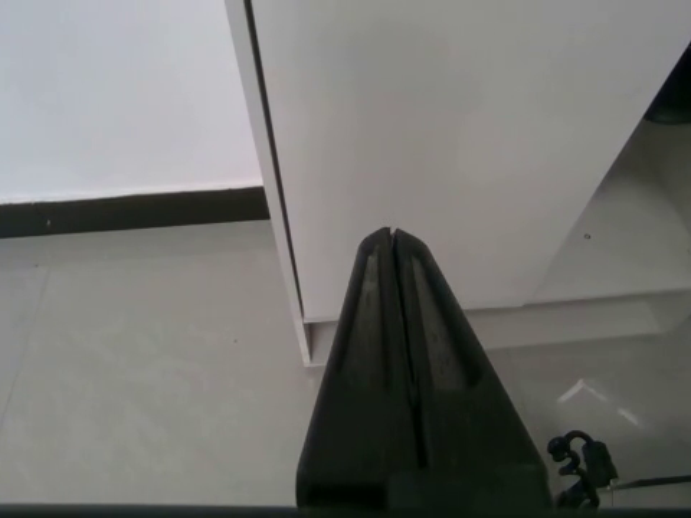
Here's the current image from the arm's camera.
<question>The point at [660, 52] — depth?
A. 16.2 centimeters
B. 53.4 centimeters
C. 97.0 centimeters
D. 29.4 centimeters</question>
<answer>D.</answer>
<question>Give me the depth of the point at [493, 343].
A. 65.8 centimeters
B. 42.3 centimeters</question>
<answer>A.</answer>
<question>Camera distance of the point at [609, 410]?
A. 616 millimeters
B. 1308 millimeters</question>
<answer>A.</answer>
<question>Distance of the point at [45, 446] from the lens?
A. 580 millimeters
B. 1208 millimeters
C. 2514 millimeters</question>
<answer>A.</answer>
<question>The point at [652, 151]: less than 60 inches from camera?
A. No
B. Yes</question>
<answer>B.</answer>
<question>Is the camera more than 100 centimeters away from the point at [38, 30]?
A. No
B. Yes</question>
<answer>A.</answer>
